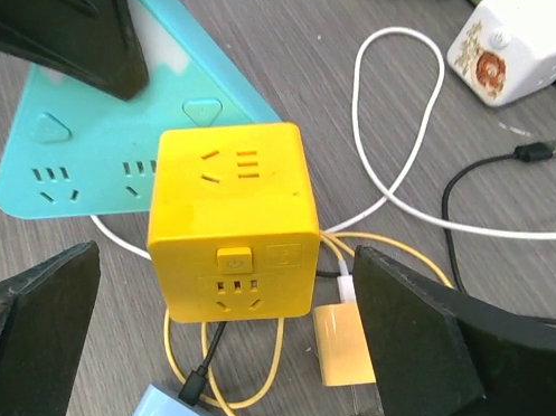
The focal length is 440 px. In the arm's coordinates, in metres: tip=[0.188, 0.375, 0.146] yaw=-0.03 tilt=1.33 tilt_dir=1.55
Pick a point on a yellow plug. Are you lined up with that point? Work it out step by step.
Yellow plug: pixel (235, 234)
Spot straight below the gripper: (222, 258)
Offset right in the picture ≈ 0.005 m
Offset up in the picture ≈ 0.004 m
Picture right, in the arm's axes = (cos(yaw), sin(yaw)) = (cos(-0.03), sin(-0.03)) = (1.000, -0.030)
Picture up, in the arm's axes = (-sin(yaw), cos(yaw)) = (0.030, 1.000)
Move = offset right × picture right + offset up × picture up = 0.005 × (1.000, -0.030) + 0.004 × (0.030, 1.000) = (0.005, 0.004) m
Target = tip + move = (0.188, 0.375) + (0.005, 0.004) = (0.193, 0.379) m
Length of the move = √(0.005² + 0.004²) = 0.006 m
Lined up (within 0.02 m)? 0.006 < 0.02, so yes
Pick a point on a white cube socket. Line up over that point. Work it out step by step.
White cube socket: pixel (524, 35)
Spot straight below the gripper: (222, 258)
Offset right in the picture ≈ 0.179 m
Offset up in the picture ≈ 0.162 m
Picture right, in the arm's axes = (cos(yaw), sin(yaw)) = (cos(-0.03), sin(-0.03)) = (1.000, -0.030)
Picture up, in the arm's axes = (-sin(yaw), cos(yaw)) = (0.030, 1.000)
Move = offset right × picture right + offset up × picture up = 0.179 × (1.000, -0.030) + 0.162 × (0.030, 1.000) = (0.184, 0.157) m
Target = tip + move = (0.188, 0.375) + (0.184, 0.157) = (0.372, 0.532) m
Length of the move = √(0.184² + 0.157²) = 0.242 m
Lined up to begin with (within 0.02 m)? 0.242 ≥ 0.02, so no
